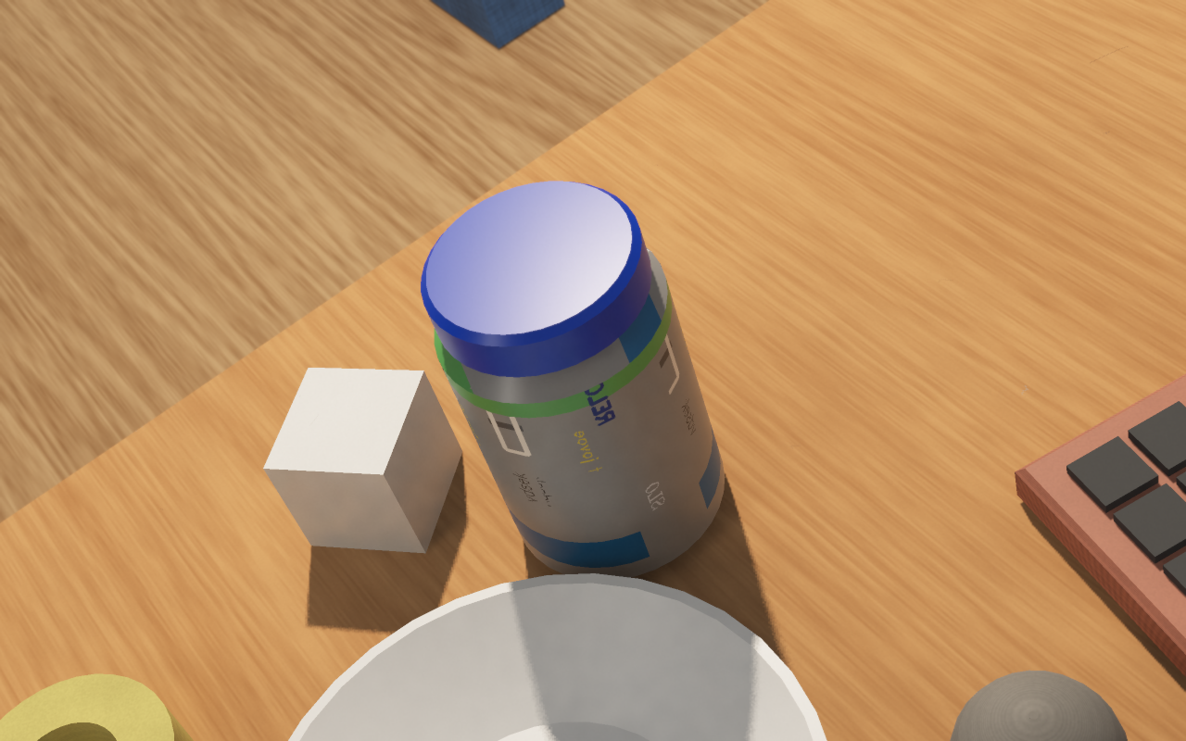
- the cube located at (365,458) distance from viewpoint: 478 millimeters
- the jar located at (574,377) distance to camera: 414 millimeters
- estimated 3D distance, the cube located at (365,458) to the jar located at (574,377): 90 millimeters
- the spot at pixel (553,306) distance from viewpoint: 407 millimeters
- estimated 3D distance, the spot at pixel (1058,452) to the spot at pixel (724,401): 102 millimeters
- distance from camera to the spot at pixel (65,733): 469 millimeters
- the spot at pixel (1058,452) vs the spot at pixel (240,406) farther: The spot at pixel (240,406)
